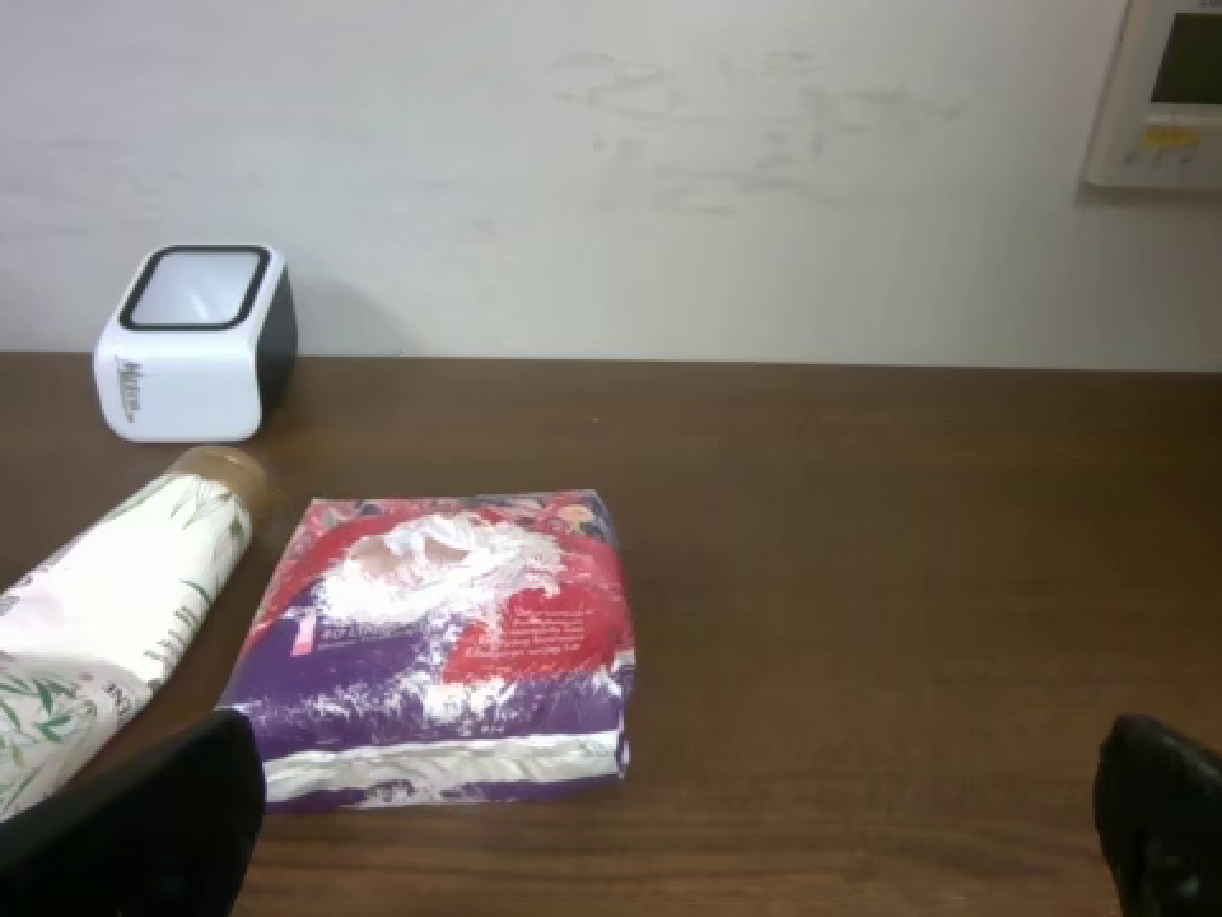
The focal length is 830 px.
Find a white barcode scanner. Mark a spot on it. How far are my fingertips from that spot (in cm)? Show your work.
Where the fingertips would meet: pixel (665, 759), depth ~ 9.5 cm
White barcode scanner: pixel (197, 345), depth ~ 47.3 cm
Forward = object depth - fingertip depth = 47.3 - 9.5 = 37.8 cm
Right of the fingertips ~ -27.1 cm
Down from the fingertips ~ -9.8 cm
Distance = sqrt(forward**2 + right**2 + down**2) = sqrt(37.8**2 + (-27.1)**2 + (-9.8)**2) = 47.5 cm
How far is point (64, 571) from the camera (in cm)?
31.4
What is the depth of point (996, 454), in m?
0.528
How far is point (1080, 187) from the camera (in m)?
0.582
